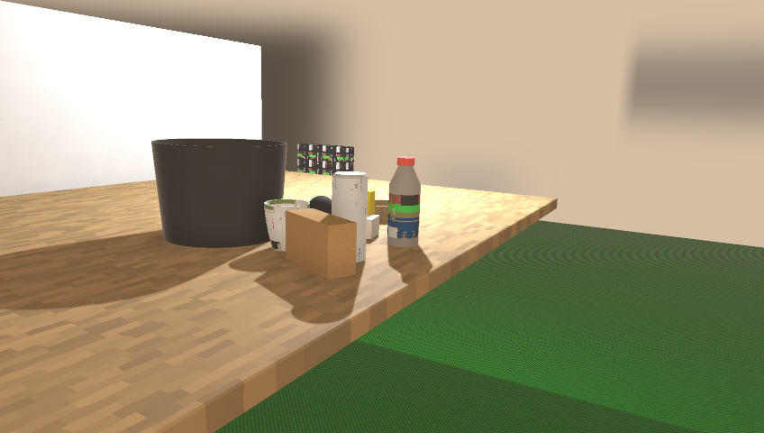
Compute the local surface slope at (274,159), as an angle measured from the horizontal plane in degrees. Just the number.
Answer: 86
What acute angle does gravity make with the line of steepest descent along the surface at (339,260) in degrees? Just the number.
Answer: 0
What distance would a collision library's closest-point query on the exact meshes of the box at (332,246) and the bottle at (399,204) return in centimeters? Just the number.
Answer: 14.8
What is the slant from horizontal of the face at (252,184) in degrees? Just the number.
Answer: 86
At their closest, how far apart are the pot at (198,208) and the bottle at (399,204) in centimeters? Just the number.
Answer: 18.6
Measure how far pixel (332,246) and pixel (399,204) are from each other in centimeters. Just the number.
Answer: 21.7
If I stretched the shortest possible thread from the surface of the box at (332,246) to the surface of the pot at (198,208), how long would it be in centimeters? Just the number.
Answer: 9.9
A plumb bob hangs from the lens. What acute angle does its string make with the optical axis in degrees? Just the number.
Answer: 79
